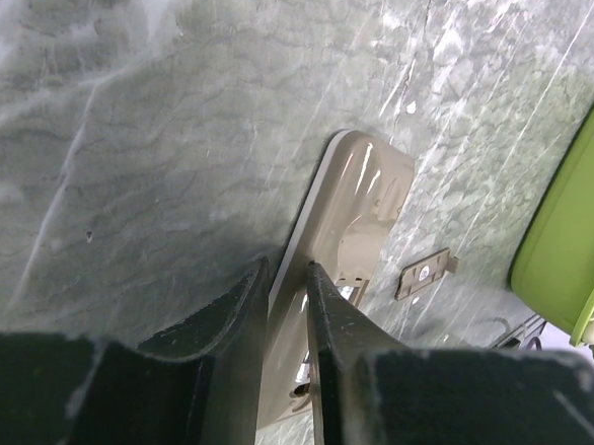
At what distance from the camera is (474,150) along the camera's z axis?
0.796 ft

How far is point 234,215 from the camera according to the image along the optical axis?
13.7 cm

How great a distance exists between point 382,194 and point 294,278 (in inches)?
1.92

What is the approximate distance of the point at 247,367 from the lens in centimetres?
8.9

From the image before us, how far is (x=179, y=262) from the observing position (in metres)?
0.129

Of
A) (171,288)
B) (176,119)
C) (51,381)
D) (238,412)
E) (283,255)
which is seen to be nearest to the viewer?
(51,381)

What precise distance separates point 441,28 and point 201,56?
11.9 cm

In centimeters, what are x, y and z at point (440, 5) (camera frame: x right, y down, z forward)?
(6.1, -9.2, 16.6)

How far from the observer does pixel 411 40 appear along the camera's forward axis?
0.162 metres

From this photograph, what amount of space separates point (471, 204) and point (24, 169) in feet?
0.846

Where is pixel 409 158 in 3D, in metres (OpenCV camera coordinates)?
(0.048, -0.028, 0.170)

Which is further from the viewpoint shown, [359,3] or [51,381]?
[359,3]

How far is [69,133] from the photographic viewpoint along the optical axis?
94 millimetres

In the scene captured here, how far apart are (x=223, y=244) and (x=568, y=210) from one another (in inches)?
13.98

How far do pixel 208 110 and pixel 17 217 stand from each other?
5.5cm

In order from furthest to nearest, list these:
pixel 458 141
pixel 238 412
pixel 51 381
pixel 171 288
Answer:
pixel 458 141
pixel 171 288
pixel 238 412
pixel 51 381

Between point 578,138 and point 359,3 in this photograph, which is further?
point 578,138

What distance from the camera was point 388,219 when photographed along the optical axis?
16.9 centimetres

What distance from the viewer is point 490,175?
275mm

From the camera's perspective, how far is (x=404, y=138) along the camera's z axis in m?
0.187

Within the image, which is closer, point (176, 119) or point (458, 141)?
point (176, 119)

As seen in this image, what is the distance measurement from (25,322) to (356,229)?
0.366 ft

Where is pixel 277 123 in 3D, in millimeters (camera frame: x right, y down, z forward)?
(-7, -33, 134)
